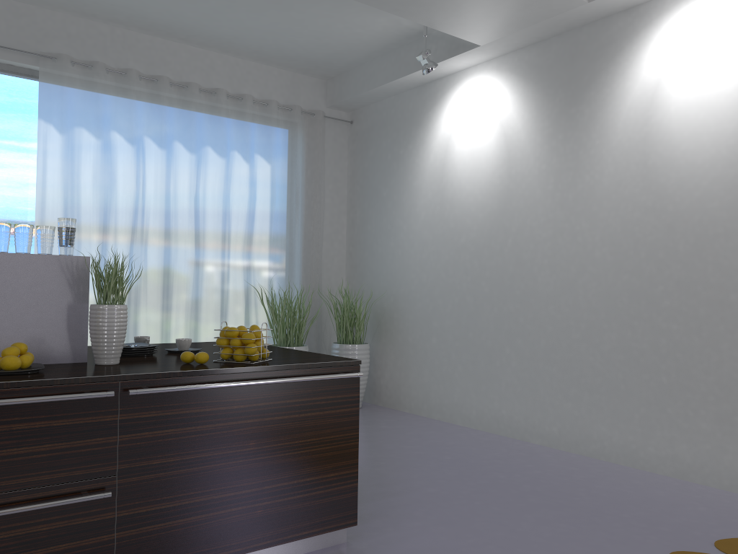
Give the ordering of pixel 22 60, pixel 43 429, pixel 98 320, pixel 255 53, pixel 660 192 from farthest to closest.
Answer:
pixel 255 53 → pixel 22 60 → pixel 660 192 → pixel 98 320 → pixel 43 429

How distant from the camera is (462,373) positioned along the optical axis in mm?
5700

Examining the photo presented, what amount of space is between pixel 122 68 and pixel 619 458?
17.1 ft

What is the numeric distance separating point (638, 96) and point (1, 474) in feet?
14.1

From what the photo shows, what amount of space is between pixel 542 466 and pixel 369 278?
3007 mm

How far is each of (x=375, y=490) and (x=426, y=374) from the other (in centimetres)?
238

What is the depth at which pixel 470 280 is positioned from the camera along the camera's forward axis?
5.66 meters

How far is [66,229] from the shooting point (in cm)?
267

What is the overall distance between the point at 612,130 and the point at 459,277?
1.84 meters

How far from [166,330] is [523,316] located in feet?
10.5

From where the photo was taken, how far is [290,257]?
21.8ft

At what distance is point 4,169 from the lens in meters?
5.28

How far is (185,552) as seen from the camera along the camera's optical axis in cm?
246

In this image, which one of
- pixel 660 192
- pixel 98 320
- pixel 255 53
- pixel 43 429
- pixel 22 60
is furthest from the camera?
pixel 255 53

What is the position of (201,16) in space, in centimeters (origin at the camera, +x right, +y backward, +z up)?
(-143, -547, 222)

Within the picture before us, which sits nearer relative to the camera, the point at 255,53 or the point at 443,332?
the point at 443,332

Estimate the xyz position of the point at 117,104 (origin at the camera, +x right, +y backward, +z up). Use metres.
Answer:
(-2.23, -5.66, 1.52)

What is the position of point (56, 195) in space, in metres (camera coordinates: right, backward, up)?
(-2.60, -5.32, 0.68)

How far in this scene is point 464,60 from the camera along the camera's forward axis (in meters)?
5.55

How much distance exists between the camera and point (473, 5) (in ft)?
14.7

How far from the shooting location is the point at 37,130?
5.43m

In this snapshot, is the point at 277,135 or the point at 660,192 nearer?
the point at 660,192

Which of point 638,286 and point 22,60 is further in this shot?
point 22,60
